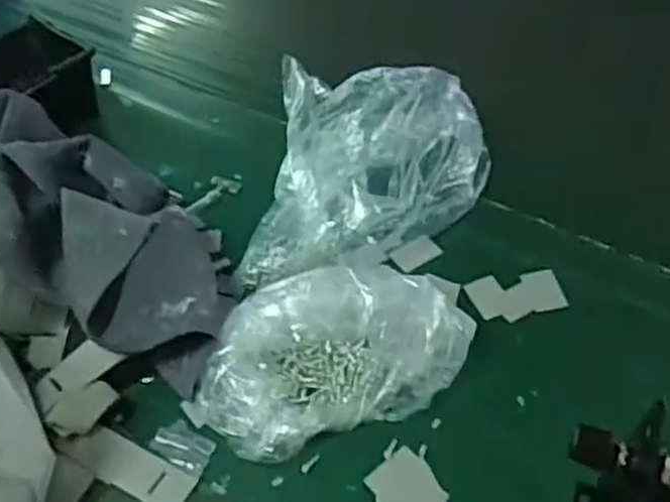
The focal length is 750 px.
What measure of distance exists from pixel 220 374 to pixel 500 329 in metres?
0.18

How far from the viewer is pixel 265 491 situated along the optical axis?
0.43 metres

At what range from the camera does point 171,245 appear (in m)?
0.49

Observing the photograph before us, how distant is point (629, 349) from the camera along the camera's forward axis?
0.46 m

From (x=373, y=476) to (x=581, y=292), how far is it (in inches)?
7.41

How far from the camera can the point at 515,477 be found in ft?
1.35

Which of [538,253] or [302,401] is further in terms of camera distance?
[538,253]

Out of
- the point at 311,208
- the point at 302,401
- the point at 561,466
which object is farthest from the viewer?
the point at 311,208

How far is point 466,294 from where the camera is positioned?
1.667 feet

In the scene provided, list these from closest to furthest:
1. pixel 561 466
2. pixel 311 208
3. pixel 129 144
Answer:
pixel 561 466 < pixel 311 208 < pixel 129 144

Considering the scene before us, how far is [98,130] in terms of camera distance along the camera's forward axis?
2.179ft

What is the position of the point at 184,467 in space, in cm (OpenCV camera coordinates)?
(-8.8, 12.6, 43.9)

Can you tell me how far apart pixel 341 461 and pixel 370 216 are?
0.16m

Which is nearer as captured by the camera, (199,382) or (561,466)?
(561,466)

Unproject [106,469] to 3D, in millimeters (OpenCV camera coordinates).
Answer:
(-133, 127, 438)

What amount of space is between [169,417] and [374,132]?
9.27 inches

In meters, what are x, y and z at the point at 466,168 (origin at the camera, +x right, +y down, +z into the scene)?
(0.096, -0.060, 0.549)

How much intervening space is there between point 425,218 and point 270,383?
0.16 m

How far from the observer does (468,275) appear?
520 mm

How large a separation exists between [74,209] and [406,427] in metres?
0.26

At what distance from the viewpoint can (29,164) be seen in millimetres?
539

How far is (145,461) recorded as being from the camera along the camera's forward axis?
43.9cm

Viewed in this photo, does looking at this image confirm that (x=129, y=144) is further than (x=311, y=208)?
Yes
